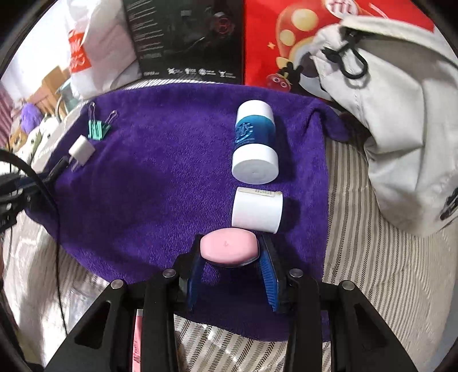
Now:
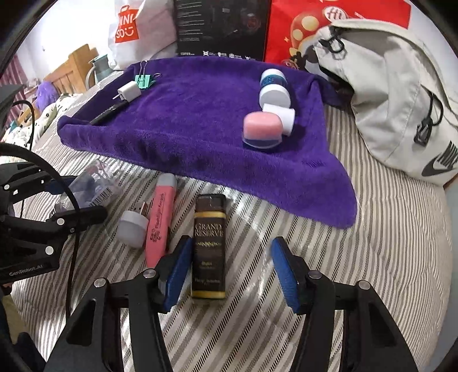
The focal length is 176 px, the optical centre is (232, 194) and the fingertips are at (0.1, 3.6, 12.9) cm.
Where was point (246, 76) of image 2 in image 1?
[218, 110]
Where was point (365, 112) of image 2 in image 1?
[384, 162]
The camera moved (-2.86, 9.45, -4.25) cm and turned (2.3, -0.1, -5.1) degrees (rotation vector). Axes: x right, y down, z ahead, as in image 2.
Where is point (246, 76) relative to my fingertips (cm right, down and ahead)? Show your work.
Match in image 1: (218, 110)
Lens distortion: too large to triangulate
Depth by eye ~ 23.0 cm
Right of the camera ~ 2.1 cm
Down from the camera ~ -18.6 cm
From the fingertips = (right, down, depth) - fingertips = (2.1, -18.6, 23.0) - (0.1, 3.6, 12.9) = (2.0, -22.2, 10.1) cm
Between the fingers? no
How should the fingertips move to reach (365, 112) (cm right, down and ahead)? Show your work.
Match in image 1: (384, 162)
Lens distortion: too large to triangulate
Depth by eye ~ 16.1 cm
Right of the camera ~ 17.3 cm
Down from the camera ~ -10.6 cm
From the fingertips = (right, down, depth) - fingertips = (17.3, -10.6, 16.1) - (0.1, 3.6, 12.9) = (17.2, -14.2, 3.2) cm
Between the fingers? no
